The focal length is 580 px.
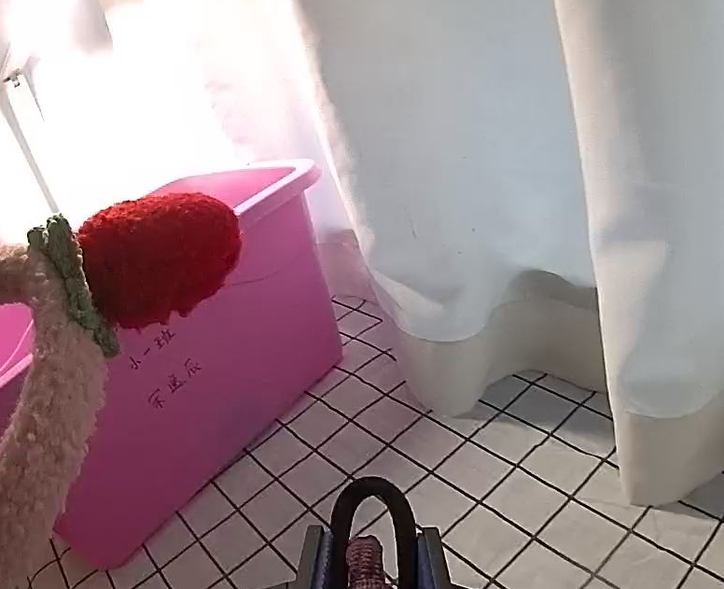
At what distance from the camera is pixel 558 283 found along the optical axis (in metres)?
0.410

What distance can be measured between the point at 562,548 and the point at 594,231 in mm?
185

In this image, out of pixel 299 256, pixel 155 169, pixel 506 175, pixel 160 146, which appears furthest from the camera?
pixel 155 169

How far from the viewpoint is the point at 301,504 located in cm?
39.3

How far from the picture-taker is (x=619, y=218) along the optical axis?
259mm

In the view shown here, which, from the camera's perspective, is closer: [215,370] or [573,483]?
[573,483]

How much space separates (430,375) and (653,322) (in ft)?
0.635

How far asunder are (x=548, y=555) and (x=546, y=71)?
11.99 inches

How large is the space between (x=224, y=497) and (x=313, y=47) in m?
0.334

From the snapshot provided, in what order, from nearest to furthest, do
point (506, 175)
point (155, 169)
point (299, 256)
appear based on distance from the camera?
point (506, 175) < point (299, 256) < point (155, 169)

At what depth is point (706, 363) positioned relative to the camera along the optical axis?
10.97 inches

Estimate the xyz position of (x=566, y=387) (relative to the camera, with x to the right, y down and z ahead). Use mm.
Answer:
(162, 70, 430)

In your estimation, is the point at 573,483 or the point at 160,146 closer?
the point at 573,483

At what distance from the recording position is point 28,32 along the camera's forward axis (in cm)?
54.0

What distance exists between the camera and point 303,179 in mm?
440

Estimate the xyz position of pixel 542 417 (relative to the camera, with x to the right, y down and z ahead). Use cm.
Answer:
(13.5, 8.9, 40.6)

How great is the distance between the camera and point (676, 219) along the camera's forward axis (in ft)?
0.778

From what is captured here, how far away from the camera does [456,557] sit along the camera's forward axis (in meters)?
0.319

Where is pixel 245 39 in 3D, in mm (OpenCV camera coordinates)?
(-108, -248, 504)

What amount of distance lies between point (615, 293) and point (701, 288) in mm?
47

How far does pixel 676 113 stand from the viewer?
8.58 inches

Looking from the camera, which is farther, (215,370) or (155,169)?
(155,169)

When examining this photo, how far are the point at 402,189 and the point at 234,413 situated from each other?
0.222 m
